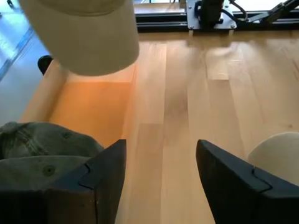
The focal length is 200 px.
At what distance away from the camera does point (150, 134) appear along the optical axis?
0.383 metres

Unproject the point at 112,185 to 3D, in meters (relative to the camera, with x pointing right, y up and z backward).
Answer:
(-0.014, -0.028, -0.074)

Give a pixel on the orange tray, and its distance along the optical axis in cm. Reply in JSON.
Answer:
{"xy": [89, 102], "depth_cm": 43.3}

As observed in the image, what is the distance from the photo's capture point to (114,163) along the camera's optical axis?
76mm

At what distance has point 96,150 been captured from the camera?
0.238 metres

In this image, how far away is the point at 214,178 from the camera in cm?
8.3

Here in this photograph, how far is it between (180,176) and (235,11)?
19.21 inches

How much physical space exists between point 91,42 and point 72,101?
23.7cm

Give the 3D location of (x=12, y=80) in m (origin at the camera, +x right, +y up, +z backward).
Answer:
(-1.253, 0.288, -1.781)

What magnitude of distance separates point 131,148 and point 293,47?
0.467 metres

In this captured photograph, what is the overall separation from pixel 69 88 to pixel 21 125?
24.7 cm

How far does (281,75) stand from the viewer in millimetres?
451

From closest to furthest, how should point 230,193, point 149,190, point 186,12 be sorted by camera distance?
point 230,193, point 149,190, point 186,12

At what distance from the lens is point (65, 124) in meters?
0.401

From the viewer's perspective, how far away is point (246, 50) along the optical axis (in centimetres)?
51.0

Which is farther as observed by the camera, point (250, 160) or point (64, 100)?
point (64, 100)

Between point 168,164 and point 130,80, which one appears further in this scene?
point 130,80

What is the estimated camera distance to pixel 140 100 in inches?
17.05
